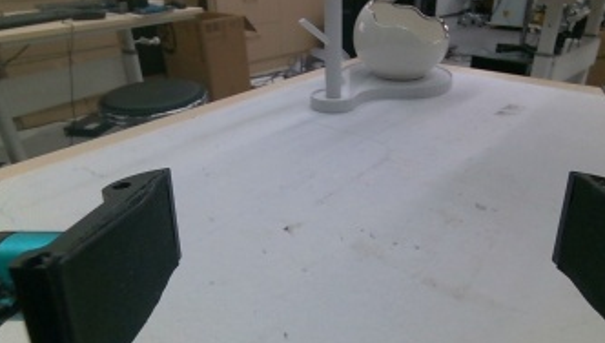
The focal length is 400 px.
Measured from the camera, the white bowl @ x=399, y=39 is 50.6 centimetres away.
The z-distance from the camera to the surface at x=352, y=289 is 22.7 centimetres.
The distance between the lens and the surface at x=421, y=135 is 41.5 centimetres.
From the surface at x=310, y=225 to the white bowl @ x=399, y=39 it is 32.9 centimetres.
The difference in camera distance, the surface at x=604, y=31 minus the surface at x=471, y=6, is -205.7 centimetres.
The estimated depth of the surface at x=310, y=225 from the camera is 28.4 centimetres.
